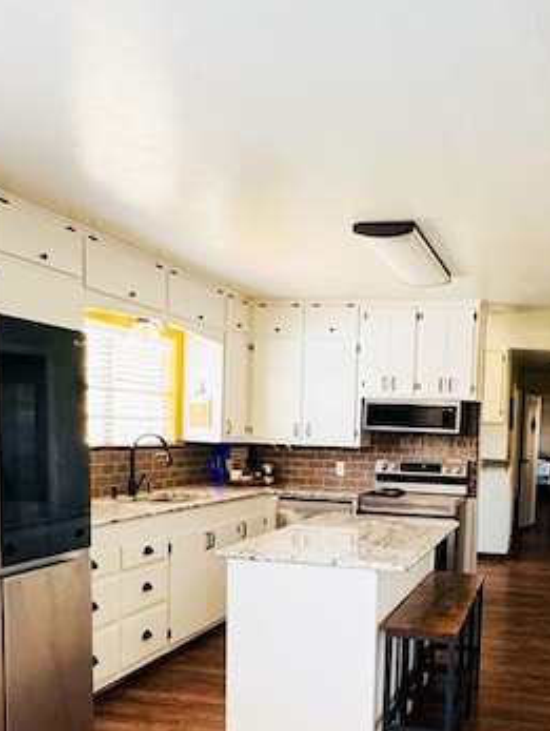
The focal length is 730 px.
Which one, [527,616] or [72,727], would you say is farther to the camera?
[527,616]

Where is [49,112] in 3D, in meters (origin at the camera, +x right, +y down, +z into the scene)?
(-0.71, -0.80, 2.81)

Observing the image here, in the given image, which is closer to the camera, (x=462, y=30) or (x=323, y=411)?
(x=462, y=30)

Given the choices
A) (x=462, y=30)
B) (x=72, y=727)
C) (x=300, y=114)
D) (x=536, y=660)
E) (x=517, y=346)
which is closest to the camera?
(x=462, y=30)

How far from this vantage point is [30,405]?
3103 millimetres

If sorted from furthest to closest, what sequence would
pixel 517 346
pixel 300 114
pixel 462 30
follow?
pixel 517 346
pixel 300 114
pixel 462 30

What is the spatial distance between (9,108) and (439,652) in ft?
10.7

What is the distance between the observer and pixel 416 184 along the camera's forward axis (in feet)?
10.5

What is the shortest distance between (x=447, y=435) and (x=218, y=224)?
9.04 ft

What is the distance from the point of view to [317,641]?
2.88 metres

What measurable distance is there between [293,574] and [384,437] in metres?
3.25

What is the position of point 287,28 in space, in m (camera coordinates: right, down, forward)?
(0.06, -0.84, 2.09)

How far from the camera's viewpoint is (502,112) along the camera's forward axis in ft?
7.99

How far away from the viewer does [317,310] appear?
607cm

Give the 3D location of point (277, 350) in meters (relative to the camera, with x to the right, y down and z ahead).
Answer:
(0.06, -0.07, 6.16)

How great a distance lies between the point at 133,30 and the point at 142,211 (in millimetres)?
1780

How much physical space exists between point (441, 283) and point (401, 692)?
268cm

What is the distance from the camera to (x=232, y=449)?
248 inches

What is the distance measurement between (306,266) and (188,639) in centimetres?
249

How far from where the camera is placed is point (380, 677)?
283 centimetres

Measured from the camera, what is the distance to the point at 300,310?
613 cm

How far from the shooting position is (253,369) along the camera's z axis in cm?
620

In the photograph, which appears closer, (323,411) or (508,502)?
(323,411)
